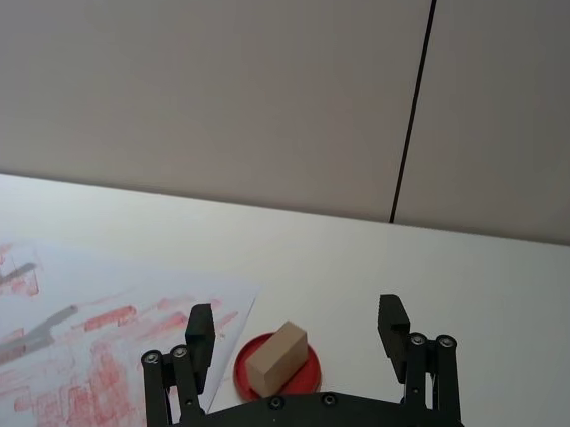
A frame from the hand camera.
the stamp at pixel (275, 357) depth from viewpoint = 26.7 centimeters
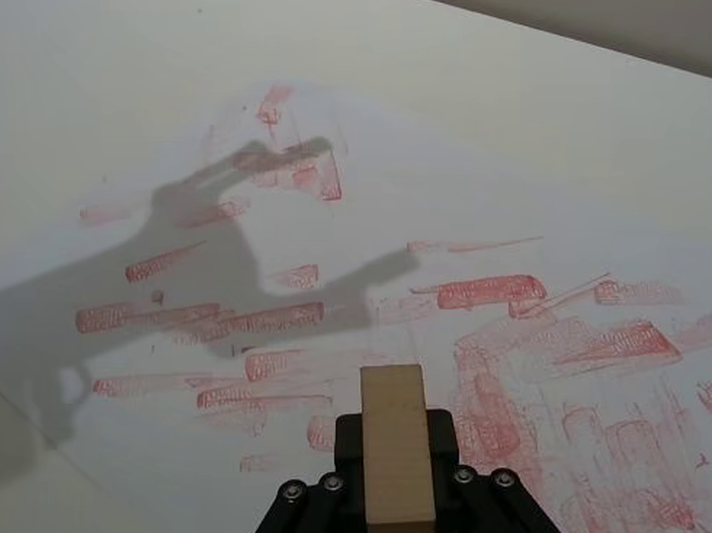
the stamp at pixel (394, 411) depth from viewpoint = 15.8 centimeters
